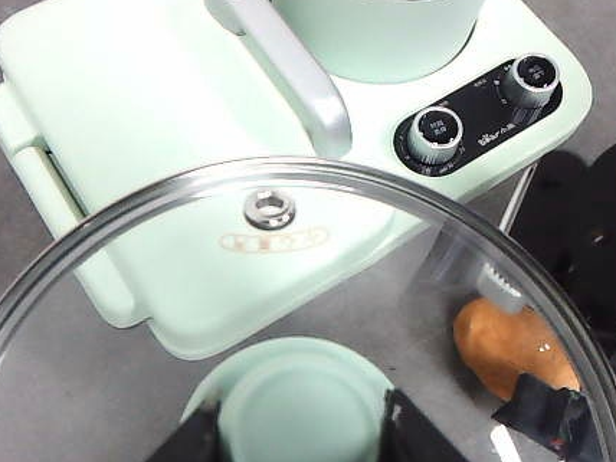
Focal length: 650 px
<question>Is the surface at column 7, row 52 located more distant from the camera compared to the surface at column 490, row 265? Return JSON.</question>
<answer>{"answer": true}</answer>
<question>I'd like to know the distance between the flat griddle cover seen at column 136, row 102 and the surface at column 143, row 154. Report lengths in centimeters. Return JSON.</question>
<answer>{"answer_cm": 3.8}</answer>
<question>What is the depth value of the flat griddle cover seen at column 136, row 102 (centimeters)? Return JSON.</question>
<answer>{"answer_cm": 41.0}</answer>
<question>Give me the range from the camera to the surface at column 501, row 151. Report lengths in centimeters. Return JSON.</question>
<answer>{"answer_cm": 44.5}</answer>
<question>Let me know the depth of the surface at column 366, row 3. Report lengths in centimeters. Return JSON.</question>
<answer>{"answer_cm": 39.4}</answer>
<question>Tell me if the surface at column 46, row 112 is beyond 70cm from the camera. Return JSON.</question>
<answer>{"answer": false}</answer>
